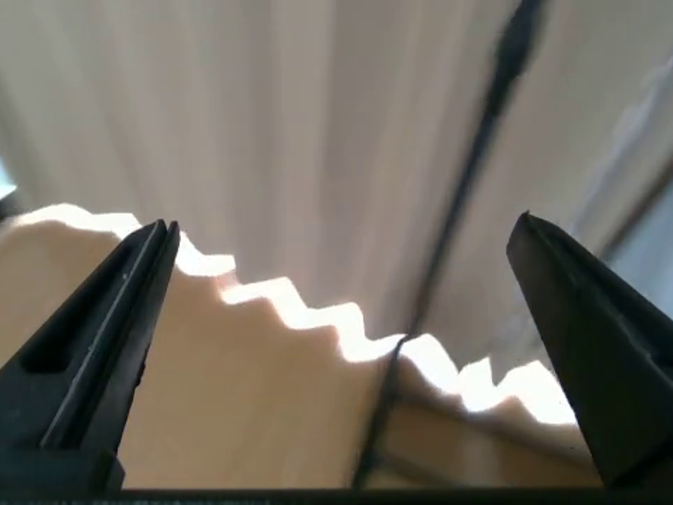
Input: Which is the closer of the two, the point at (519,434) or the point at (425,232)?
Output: The point at (425,232).
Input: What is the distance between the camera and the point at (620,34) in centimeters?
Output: Approx. 55.5cm.
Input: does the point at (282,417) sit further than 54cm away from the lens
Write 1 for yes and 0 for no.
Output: 1
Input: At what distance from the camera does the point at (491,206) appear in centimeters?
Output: Approx. 77.9cm.
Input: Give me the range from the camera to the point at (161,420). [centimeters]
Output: Approx. 104.5cm.
